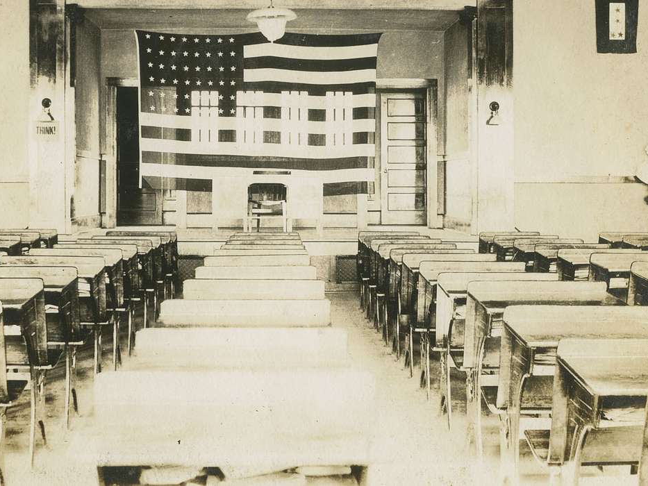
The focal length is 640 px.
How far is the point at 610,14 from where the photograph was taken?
9523mm

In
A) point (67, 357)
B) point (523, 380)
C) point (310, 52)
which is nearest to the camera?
point (523, 380)

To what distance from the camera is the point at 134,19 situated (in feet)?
33.2

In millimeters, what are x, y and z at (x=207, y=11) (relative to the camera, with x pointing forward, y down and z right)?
(9561, -3481, -1755)

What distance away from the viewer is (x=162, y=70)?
9.07 meters

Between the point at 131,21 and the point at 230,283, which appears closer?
the point at 230,283

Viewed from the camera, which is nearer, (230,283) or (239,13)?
(230,283)

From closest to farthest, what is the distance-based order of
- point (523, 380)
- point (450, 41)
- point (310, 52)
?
point (523, 380) → point (310, 52) → point (450, 41)

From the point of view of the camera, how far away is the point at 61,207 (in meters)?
9.24

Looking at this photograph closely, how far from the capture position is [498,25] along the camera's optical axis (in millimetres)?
9341

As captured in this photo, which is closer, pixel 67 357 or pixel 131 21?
pixel 67 357

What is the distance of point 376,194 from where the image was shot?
11.7 m

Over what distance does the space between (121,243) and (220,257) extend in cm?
167

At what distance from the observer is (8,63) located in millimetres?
9417

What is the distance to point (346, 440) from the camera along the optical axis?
1.80m

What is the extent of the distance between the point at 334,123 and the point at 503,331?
6.70 meters

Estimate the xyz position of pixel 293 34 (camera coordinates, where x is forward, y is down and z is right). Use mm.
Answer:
(8970, -2935, -431)

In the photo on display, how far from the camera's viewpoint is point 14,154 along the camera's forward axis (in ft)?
31.1

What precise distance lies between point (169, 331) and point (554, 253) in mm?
3734

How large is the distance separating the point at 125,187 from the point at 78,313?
787cm

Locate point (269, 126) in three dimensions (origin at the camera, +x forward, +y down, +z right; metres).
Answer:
(9.10, -1.67, -0.78)

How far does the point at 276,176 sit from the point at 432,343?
654 centimetres

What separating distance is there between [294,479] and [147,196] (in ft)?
33.5
